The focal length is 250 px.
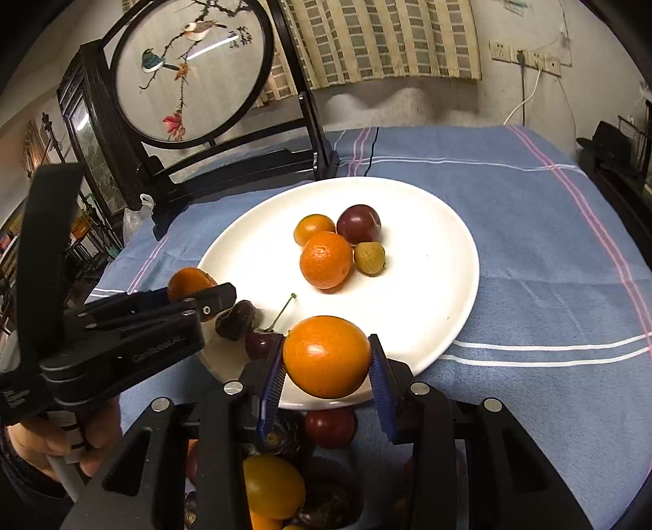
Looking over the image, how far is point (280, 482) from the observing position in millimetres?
87

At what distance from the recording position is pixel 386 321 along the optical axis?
18.1 cm

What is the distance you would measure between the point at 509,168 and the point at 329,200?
0.29 metres

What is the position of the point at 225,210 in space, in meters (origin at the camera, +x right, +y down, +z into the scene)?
(-0.169, -0.110, 0.380)

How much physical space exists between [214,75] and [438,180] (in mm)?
360

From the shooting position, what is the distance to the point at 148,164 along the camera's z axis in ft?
1.19

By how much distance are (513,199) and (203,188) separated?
0.49 metres

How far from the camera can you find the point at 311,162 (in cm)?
33.8

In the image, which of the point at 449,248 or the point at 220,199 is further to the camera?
the point at 220,199

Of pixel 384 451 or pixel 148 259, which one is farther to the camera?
pixel 148 259

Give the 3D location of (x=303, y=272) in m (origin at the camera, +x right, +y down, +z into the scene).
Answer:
(-0.019, -0.004, 0.199)

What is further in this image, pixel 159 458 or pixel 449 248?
pixel 449 248

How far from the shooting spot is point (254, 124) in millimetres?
893

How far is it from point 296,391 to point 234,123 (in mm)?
369

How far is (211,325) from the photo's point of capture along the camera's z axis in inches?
7.62

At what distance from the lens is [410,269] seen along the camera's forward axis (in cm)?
20.6

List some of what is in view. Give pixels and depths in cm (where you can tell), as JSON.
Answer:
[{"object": "dark date", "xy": [235, 319], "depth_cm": 18.1}, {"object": "black framed round screen", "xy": [188, 69]}, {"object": "red tomato", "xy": [330, 426], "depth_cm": 12.3}, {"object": "dark plum", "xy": [360, 224], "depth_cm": 21.3}, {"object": "tangerine", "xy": [326, 260], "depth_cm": 18.5}, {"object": "small yellow fruit", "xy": [369, 258], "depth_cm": 19.9}]

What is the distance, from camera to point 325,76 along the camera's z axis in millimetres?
710
